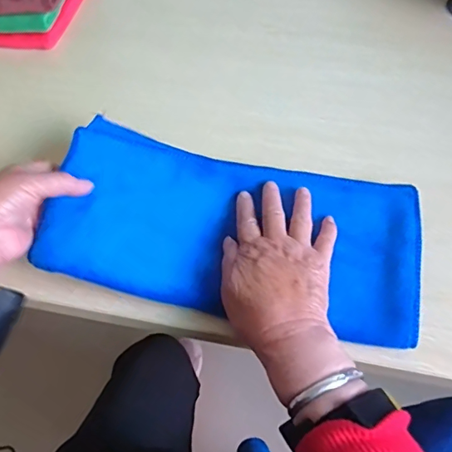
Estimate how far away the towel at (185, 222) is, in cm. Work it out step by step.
Endpoints: (44, 202), (420, 286)
Actual size ≈ 35.5 cm
Apparent size = sqrt((420 - 44)^2 + (286 - 202)^2) = 385 px
Focal length ≈ 480 px
Distance = focal length * actual size / apparent size = 480 * 35.5 / 385 = 44.3 cm
